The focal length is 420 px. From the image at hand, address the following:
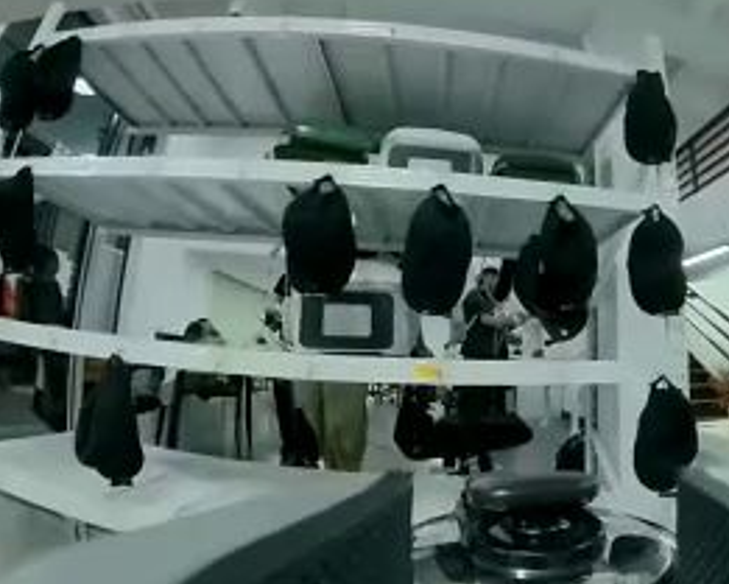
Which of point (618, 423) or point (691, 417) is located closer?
point (691, 417)

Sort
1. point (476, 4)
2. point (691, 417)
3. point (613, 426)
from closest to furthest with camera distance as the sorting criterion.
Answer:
point (691, 417)
point (613, 426)
point (476, 4)

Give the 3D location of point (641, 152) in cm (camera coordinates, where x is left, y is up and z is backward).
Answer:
(-66.5, 36.3, -86.4)

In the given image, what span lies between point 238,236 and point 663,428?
1.513 meters

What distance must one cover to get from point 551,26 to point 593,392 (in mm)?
1733

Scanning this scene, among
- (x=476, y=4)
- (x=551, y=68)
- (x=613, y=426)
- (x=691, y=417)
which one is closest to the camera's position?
(x=691, y=417)

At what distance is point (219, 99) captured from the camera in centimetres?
154.1

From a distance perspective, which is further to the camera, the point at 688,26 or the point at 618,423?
the point at 688,26

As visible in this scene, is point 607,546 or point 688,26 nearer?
point 607,546

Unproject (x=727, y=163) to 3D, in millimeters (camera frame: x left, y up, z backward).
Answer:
(-3873, 1480, -3338)

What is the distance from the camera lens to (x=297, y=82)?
4.462 feet

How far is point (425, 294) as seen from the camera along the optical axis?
886 mm

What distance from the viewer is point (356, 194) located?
1.041 meters

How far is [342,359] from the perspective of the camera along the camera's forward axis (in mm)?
927

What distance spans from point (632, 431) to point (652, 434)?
1.684 feet

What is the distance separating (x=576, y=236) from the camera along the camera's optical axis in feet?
2.636

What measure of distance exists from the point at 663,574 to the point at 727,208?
18.265 ft

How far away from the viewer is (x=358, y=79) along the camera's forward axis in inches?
50.67

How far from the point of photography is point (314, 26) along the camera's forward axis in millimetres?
1084

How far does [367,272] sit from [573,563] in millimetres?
941

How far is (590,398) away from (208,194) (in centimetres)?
137.9

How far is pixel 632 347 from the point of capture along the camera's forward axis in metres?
1.192

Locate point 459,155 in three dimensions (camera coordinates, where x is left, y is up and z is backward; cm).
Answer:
(-24.8, 38.8, -115.1)
